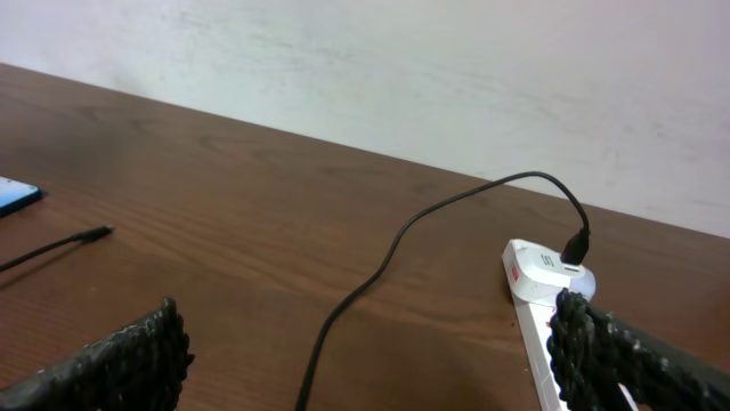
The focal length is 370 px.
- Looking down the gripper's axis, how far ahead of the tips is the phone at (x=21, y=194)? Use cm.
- 26 cm
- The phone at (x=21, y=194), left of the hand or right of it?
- left
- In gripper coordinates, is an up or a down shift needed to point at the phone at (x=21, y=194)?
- down
